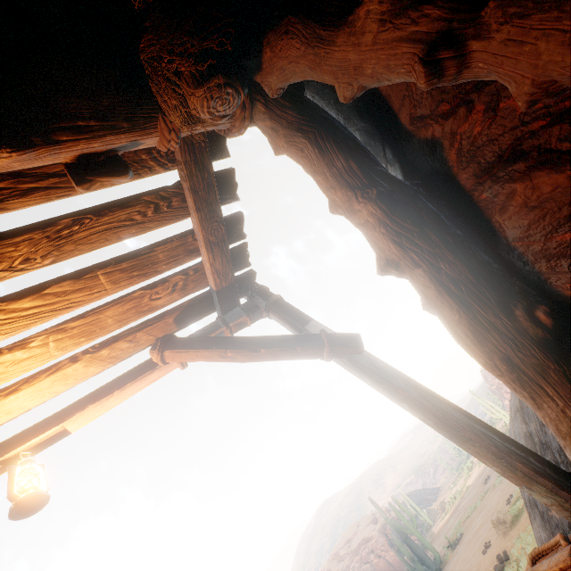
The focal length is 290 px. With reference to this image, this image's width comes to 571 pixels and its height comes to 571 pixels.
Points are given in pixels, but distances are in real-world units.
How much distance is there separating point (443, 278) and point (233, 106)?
169 centimetres

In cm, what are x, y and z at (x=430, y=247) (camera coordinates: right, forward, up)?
(81, 160, 21)

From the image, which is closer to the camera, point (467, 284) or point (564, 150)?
point (564, 150)

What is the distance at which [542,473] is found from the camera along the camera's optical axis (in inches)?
78.4

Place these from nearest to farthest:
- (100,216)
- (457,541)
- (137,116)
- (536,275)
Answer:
1. (536,275)
2. (137,116)
3. (100,216)
4. (457,541)

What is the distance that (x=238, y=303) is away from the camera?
359 centimetres

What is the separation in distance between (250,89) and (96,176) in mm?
1215

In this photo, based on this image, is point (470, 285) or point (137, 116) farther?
point (137, 116)

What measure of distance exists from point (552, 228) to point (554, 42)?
2.58 feet

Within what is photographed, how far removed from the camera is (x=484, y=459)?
223 cm

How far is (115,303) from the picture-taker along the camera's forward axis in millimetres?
2744

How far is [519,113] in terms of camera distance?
123 centimetres

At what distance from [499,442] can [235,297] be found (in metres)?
2.81

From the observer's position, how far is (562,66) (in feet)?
2.73

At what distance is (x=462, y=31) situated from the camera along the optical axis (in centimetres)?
95

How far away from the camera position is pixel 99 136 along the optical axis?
5.33 feet

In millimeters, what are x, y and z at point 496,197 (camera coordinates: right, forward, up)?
(1064, 1439, 443)

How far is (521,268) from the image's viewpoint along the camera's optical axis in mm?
1496

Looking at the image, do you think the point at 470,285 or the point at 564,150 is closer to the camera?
the point at 564,150

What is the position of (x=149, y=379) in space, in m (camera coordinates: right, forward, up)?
(-1.43, 3.00, -0.99)

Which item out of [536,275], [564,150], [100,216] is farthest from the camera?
[100,216]

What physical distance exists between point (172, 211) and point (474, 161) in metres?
2.35

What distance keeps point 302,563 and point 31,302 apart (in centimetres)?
9976
